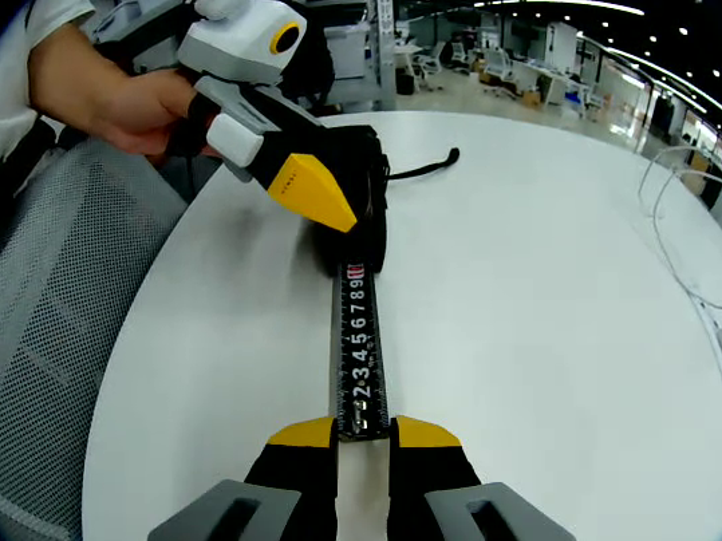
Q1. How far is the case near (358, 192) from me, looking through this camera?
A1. Approx. 16.0 cm.

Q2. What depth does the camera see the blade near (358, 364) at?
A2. Approx. 12.7 cm.

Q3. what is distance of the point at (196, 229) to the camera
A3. Approx. 25.3 cm.

